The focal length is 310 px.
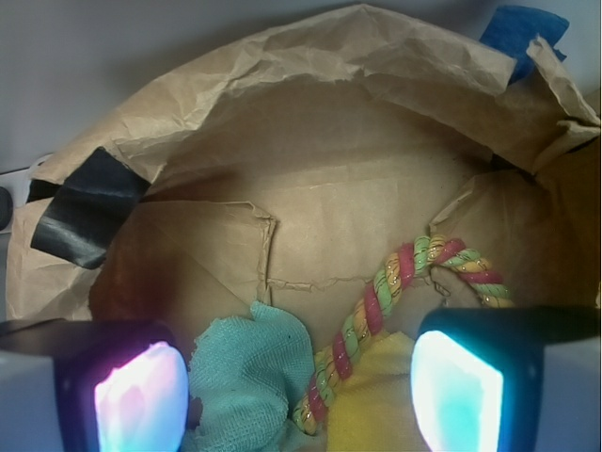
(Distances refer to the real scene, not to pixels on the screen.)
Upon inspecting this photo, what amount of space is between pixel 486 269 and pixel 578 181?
0.236 ft

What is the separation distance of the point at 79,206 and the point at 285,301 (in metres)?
0.128

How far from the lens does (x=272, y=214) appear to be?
0.197 metres

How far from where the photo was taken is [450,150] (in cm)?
18.9

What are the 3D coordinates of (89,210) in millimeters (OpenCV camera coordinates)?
(-64, -7, 98)

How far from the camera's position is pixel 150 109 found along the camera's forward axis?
10.2 centimetres

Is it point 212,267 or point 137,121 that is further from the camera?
point 212,267

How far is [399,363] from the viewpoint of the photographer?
170 mm

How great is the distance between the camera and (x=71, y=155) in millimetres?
97

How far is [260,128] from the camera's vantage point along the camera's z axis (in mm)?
172

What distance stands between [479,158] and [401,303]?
0.102 metres

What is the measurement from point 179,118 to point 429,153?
6.01 inches

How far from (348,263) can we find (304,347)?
0.057 metres

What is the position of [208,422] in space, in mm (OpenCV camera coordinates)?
(-40, 99, 156)

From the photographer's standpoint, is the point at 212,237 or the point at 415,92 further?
the point at 212,237

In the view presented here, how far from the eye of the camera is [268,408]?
6.31 inches

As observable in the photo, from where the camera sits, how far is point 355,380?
172mm

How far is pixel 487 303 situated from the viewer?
178mm

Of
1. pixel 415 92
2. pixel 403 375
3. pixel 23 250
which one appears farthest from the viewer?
pixel 403 375

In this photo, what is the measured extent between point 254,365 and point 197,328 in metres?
0.053

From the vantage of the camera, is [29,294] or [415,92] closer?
[29,294]

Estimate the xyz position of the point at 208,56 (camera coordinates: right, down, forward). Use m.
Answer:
(-0.026, -0.059, 0.103)

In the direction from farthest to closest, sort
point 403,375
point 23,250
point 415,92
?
point 403,375 > point 415,92 > point 23,250
